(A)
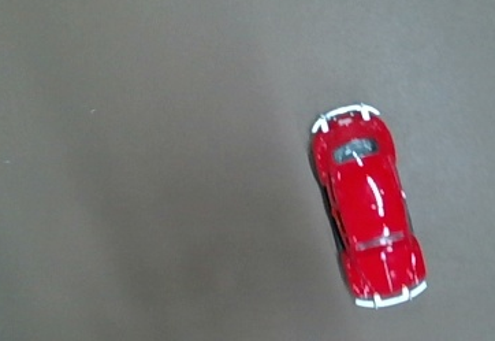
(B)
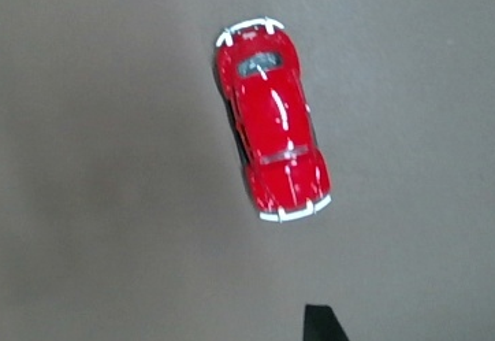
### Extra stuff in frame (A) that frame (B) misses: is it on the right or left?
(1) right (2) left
(2) left

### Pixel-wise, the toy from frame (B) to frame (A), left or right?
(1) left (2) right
(2) right

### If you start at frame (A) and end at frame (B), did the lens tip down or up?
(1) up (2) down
(2) down

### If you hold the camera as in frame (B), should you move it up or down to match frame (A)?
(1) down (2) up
(2) up

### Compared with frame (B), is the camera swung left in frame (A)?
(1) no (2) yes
(2) yes

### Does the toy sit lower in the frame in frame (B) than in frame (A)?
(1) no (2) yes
(1) no

